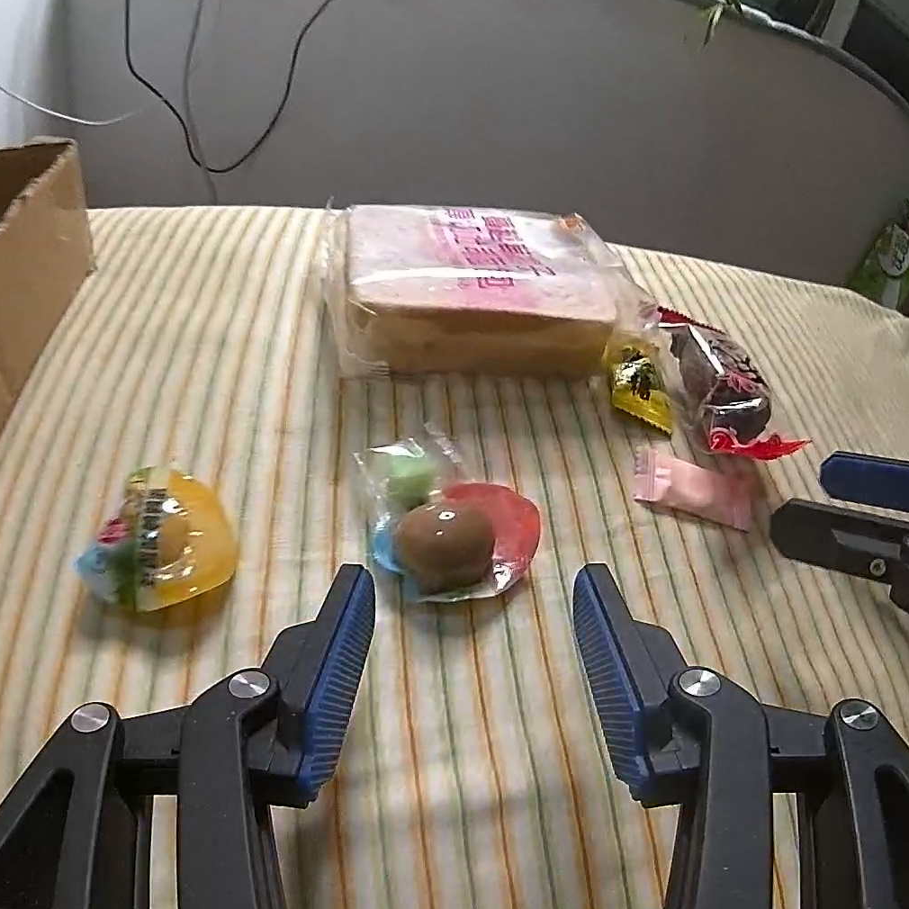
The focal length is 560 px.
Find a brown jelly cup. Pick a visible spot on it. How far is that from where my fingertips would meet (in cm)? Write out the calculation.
Where the fingertips would meet: pixel (472, 580), depth ≈ 13.1 cm
Brown jelly cup: pixel (444, 546), depth ≈ 14.7 cm
Ahead = object depth - fingertip depth = 14.7 - 13.1 = 1.6 cm
Right of the fingertips ≈ -0.8 cm
Down from the fingertips ≈ -0.5 cm
Total distance = sqrt(ahead^2 + right^2 + down^2) = sqrt(1.6^2 + (-0.8)^2 + (-0.5)^2) = 1.9 cm
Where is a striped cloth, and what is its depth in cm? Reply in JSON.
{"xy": [485, 781], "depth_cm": 11.4}
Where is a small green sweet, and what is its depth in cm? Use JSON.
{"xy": [406, 472], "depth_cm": 15.8}
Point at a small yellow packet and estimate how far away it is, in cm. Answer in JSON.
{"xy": [638, 378], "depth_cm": 21.4}
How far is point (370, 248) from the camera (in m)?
0.193
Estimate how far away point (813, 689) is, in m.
0.144
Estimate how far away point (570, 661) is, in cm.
14.1
